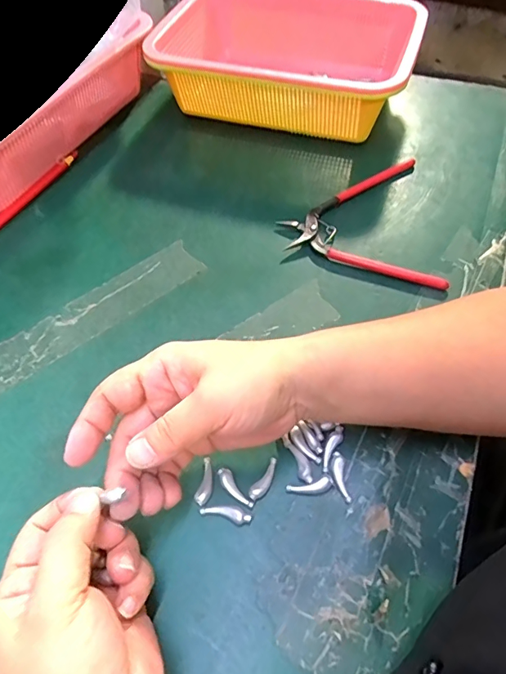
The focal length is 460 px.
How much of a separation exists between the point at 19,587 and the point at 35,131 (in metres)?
0.382

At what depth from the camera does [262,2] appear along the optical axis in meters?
0.510

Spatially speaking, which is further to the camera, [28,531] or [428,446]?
[428,446]

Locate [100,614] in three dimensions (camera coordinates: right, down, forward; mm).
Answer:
(-66, 119, 202)

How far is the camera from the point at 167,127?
0.505 m

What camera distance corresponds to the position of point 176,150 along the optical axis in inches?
19.07

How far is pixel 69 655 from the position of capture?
7.30 inches

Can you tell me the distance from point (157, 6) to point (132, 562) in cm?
55.4

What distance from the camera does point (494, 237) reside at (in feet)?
1.306

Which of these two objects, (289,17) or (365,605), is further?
(289,17)

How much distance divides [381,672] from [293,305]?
0.783 feet

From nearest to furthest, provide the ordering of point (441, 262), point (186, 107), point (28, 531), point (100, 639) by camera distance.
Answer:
point (100, 639), point (28, 531), point (441, 262), point (186, 107)

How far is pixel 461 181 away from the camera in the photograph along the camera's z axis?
0.444 m

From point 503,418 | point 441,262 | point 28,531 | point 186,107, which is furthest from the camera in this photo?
point 186,107

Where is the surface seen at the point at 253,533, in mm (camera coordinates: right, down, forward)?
(0, 118, 279)

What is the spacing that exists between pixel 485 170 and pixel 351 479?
0.343m

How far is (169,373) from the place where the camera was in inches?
9.73

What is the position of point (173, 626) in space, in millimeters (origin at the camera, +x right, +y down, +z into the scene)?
(-43, 157, 256)

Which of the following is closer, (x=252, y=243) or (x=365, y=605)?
(x=365, y=605)

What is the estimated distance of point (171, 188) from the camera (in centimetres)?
45.2

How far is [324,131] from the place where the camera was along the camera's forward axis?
469mm

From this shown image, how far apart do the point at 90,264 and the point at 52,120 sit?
0.506ft

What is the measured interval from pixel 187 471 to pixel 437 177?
1.185ft
